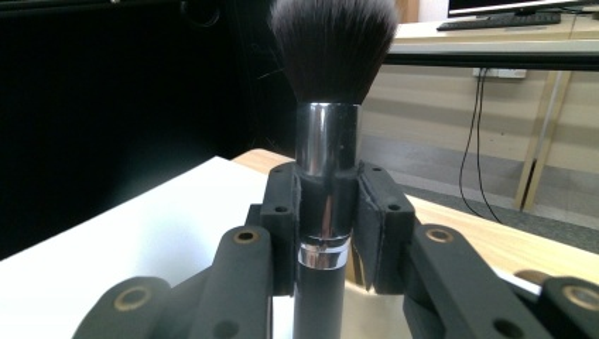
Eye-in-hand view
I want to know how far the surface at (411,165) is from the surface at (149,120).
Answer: Roughly 1.27 m.
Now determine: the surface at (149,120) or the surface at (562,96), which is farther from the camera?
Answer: The farther one is the surface at (149,120).
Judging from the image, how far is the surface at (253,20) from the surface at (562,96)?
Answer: About 1.23 m.
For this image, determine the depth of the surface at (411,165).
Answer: 1.59 m, roughly.
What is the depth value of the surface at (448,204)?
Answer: Roughly 1.47 m from the viewpoint.
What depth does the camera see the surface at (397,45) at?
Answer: That's 1.09 m.
